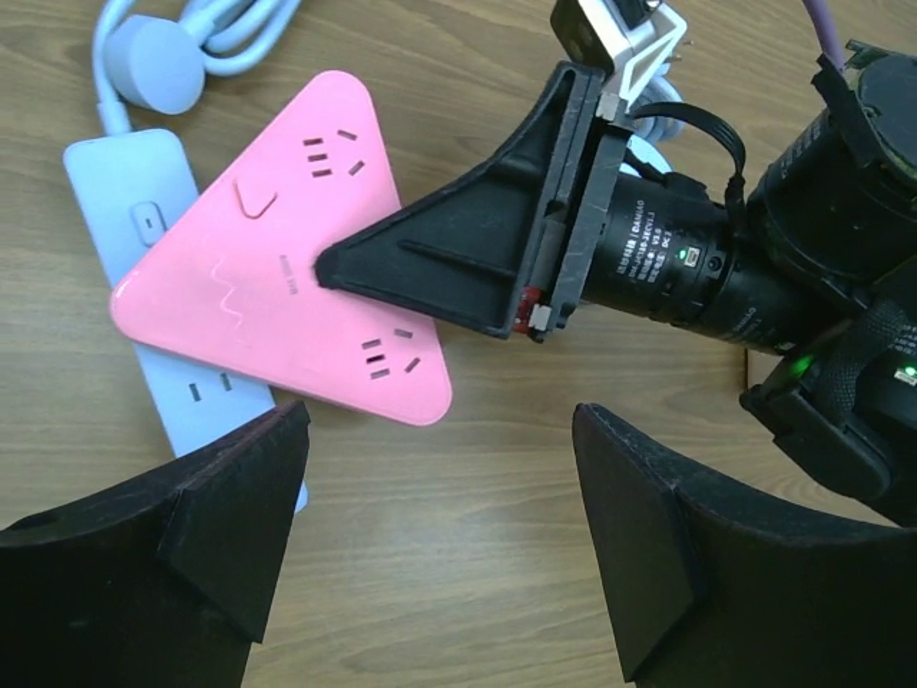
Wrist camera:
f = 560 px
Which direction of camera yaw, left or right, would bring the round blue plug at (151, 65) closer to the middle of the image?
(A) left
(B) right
(A) left
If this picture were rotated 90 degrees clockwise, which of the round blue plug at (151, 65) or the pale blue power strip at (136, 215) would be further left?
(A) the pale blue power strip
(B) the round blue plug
(A) the pale blue power strip
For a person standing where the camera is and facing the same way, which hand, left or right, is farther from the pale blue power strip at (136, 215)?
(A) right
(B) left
(A) right
